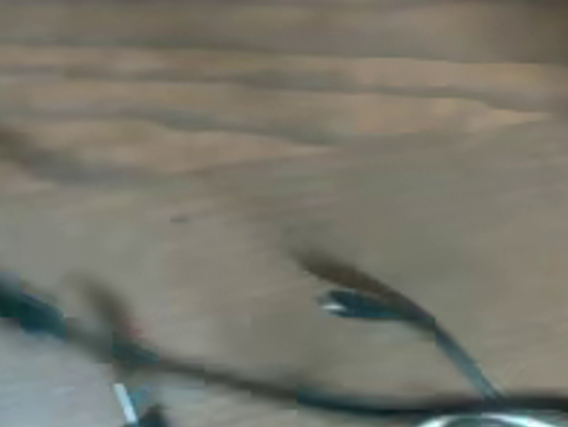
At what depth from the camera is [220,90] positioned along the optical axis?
13.17 inches

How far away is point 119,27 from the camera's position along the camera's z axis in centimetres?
32.4

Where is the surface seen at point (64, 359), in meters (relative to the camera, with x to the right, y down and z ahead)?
(-0.070, 0.047, 0.307)

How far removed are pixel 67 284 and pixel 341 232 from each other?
99 millimetres

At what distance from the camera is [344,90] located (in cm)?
35.1

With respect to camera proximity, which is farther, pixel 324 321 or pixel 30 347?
pixel 324 321

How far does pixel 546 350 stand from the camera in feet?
1.216

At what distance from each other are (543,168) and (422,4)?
84 mm

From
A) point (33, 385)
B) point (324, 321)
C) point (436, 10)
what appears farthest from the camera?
point (436, 10)

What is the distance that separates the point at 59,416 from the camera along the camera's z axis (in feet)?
1.000

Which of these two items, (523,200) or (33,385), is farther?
(523,200)

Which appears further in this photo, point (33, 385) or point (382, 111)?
point (382, 111)

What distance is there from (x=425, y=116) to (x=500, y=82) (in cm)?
3.9

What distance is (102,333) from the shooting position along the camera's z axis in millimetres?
312

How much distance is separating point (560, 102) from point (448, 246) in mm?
83

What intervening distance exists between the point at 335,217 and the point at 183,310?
6.6cm

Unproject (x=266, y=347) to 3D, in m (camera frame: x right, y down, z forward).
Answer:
(-0.005, 0.047, 0.331)

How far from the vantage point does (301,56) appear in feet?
1.137

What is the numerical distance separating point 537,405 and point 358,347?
8.2 centimetres

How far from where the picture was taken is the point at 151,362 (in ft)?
1.039

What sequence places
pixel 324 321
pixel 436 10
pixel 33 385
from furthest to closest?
pixel 436 10
pixel 324 321
pixel 33 385

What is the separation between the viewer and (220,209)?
33.0 cm

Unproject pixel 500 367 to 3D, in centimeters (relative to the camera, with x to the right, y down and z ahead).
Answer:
(8.5, 6.0, 36.3)
